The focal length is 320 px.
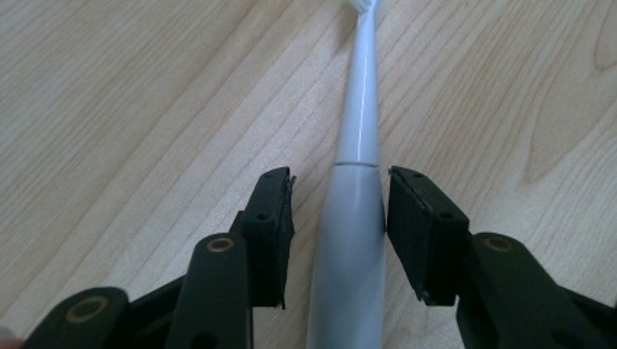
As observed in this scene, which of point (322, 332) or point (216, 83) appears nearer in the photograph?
point (322, 332)

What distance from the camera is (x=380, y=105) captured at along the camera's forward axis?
0.126 metres

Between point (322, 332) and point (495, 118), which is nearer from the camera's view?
point (322, 332)

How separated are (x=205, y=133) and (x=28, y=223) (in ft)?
0.252

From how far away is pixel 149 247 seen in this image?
121 millimetres

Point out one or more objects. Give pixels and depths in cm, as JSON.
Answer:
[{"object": "pale grey plastic electric toothbrush", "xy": [349, 246], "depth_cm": 9.1}, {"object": "light wooden table", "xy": [131, 109], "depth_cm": 12.5}]

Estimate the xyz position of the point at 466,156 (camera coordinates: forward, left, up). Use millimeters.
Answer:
(125, -63, 7)

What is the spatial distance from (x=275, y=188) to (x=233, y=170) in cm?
4.3

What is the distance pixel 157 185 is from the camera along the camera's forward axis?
0.403ft

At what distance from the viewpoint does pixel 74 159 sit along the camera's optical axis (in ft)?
0.405

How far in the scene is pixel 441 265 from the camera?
0.071 m

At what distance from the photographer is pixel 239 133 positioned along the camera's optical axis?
125 millimetres

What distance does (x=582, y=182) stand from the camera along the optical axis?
124mm

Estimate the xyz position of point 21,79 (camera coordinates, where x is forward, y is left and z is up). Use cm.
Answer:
(12.6, 11.5, 3.8)

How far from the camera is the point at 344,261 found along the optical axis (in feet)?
0.297

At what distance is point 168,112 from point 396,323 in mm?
121

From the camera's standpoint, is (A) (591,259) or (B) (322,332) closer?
(B) (322,332)

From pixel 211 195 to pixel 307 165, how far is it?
39 millimetres
